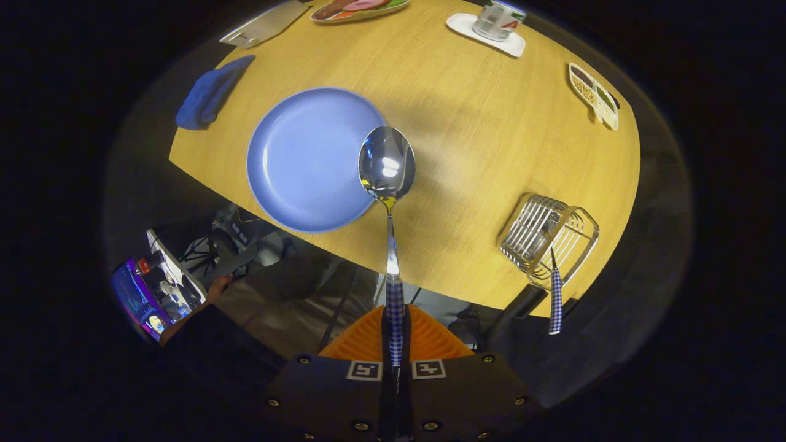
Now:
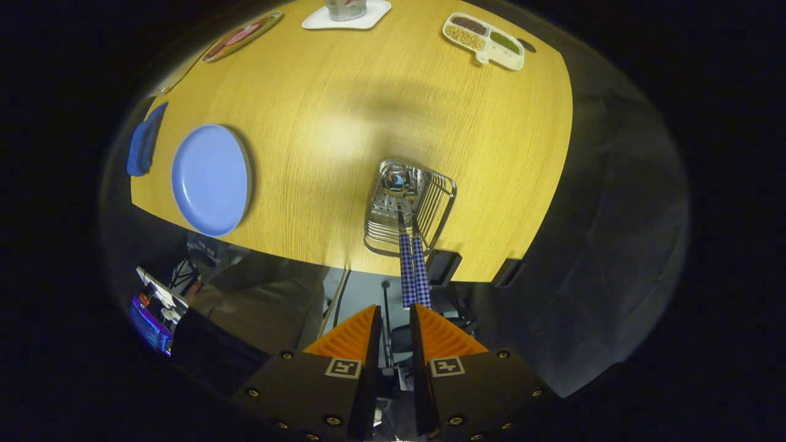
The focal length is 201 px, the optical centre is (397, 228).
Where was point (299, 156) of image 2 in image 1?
[448, 165]
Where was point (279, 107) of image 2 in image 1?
[434, 102]
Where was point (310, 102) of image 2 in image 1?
[471, 110]
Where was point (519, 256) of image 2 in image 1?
[578, 297]
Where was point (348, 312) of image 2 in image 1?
hidden
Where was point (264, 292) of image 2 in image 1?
[317, 303]
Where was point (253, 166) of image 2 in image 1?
hidden
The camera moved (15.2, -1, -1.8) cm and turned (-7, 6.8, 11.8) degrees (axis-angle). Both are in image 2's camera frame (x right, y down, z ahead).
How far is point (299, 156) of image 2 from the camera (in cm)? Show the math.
Match in image 1: (448, 165)
Lens distortion: too large to triangulate
Depth by eye ≈ 24.3 cm
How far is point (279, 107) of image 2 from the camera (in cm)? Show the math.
Match in image 1: (434, 102)
Lens distortion: too large to triangulate
Depth by eye ≈ 19.9 cm
